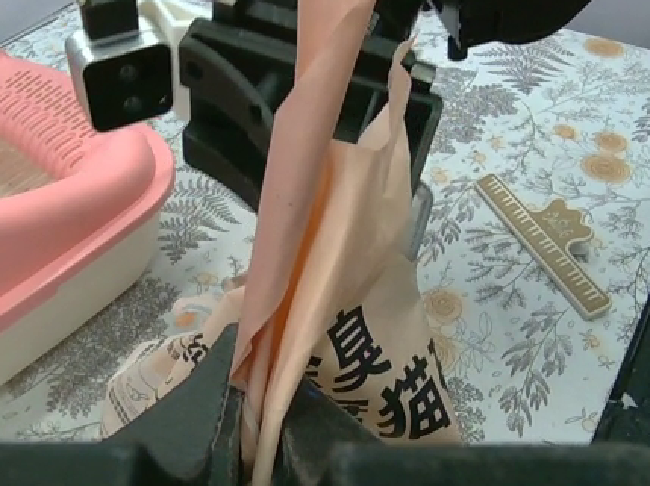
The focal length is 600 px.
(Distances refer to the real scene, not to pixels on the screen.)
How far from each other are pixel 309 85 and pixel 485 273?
0.380 m

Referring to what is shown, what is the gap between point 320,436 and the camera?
3.19 inches

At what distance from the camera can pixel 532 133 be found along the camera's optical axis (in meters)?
0.569

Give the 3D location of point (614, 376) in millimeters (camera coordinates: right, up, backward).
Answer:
(181, -84, -389)

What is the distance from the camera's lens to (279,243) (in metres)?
0.091

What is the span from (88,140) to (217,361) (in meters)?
0.328

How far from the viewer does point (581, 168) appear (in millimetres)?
535

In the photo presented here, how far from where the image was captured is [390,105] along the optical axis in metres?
0.115

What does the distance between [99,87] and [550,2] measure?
0.206 meters

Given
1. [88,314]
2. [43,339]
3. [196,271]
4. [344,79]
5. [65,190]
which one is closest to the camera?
[344,79]

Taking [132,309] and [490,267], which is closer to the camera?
[132,309]

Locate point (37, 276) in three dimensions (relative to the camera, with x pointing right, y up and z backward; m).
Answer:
(-0.162, -0.019, -0.319)

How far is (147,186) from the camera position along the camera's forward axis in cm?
37.6

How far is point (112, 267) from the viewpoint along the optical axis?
14.73 inches

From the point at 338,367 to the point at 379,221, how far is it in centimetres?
5.9

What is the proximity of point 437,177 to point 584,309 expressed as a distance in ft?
0.538

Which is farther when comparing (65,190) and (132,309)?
(132,309)

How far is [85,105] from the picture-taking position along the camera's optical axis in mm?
254

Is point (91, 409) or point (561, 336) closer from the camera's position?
point (91, 409)

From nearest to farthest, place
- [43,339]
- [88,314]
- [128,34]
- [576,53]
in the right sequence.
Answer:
1. [128,34]
2. [43,339]
3. [88,314]
4. [576,53]

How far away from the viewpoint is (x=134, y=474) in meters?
0.037

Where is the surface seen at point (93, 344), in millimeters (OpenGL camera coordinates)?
(-157, -69, -386)

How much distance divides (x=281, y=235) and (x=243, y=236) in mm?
376
